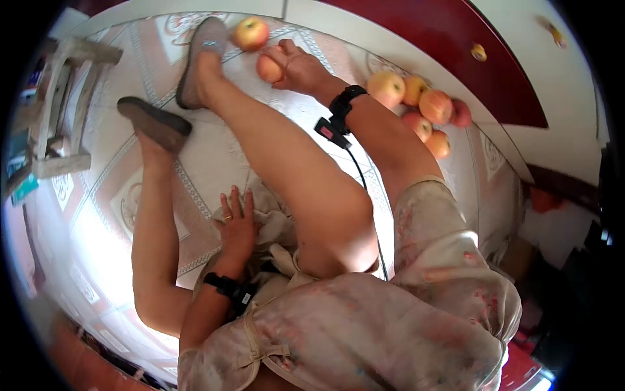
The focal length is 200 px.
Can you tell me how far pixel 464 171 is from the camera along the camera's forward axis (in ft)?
1.917

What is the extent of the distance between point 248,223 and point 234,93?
27.7cm

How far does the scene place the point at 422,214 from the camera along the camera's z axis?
6.92 inches

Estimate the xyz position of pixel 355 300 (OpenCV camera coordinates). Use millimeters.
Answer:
(46, 106, 177)

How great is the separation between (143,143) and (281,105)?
0.338m

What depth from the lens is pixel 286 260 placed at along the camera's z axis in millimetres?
400

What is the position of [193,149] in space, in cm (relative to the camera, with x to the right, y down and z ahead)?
(-29.2, -11.1, 43.4)

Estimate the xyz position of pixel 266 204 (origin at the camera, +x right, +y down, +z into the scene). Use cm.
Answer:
(-10.0, 2.5, 46.3)

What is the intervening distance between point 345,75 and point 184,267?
708 mm

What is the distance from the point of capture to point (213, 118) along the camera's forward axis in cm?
42.4

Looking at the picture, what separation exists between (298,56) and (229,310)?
487mm

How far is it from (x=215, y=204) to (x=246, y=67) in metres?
0.350

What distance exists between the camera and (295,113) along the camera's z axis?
1.470 ft

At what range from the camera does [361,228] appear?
264 millimetres

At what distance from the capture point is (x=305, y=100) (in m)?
0.445

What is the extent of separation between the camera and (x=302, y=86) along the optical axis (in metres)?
0.328

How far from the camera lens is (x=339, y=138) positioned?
0.330m

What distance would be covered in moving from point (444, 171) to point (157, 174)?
2.637 feet
